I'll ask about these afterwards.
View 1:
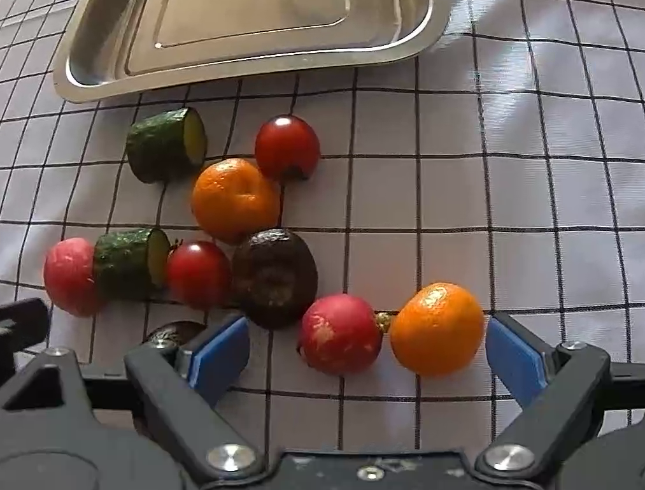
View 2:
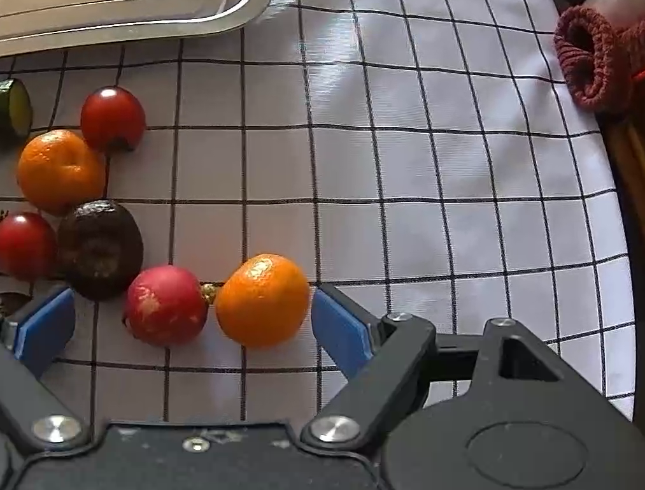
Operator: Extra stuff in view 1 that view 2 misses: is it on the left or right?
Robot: left
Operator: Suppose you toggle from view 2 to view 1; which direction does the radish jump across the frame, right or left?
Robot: right
